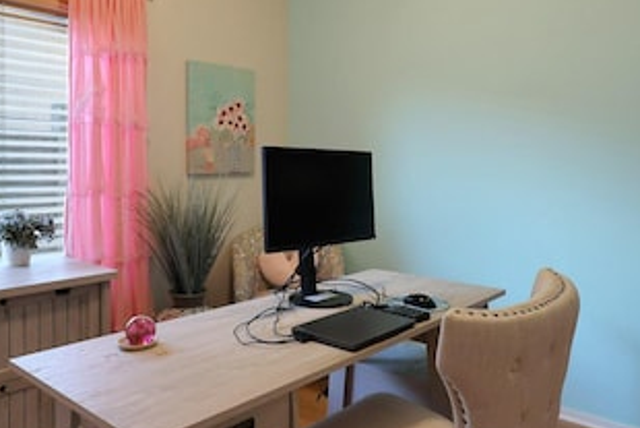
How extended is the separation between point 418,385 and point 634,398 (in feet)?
3.32

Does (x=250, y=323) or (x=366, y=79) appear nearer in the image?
(x=250, y=323)

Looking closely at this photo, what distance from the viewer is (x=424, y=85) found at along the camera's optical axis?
2.86 m

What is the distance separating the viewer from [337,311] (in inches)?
67.0

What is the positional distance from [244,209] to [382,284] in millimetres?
1461

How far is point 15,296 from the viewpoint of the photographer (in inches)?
75.7

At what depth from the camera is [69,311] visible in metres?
2.11

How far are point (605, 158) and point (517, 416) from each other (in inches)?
63.6

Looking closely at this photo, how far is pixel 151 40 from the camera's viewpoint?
276cm

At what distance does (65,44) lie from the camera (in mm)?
2544

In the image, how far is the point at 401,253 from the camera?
3.03 metres

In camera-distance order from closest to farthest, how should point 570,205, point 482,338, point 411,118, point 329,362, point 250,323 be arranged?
point 482,338 < point 329,362 < point 250,323 < point 570,205 < point 411,118

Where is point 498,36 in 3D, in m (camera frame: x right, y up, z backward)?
(0.87, 0.87, -2.56)

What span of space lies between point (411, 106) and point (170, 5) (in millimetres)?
1420

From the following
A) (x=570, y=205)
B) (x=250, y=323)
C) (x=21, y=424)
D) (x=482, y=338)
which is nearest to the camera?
(x=482, y=338)

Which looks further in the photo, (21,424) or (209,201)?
(209,201)

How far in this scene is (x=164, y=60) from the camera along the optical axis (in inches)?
111

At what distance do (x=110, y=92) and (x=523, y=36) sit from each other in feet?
6.42

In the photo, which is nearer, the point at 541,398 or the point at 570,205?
the point at 541,398

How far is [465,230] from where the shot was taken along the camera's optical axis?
9.10ft

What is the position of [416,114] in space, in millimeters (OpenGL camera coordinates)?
(523, 552, -2906)

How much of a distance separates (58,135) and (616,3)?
102 inches

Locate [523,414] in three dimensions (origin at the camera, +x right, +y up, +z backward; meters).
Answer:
(0.40, -0.39, -1.10)
